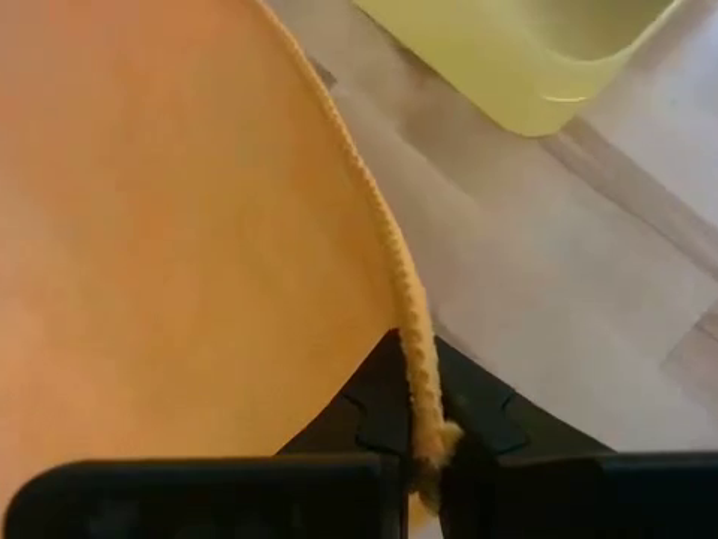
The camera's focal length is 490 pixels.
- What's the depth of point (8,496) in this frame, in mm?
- 192 mm
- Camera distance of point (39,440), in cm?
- 19.4 cm
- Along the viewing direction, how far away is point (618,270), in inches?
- 7.2 in
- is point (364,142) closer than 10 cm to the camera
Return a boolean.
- false
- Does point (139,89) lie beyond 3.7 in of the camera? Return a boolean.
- true
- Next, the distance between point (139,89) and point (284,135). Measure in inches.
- 2.7 in
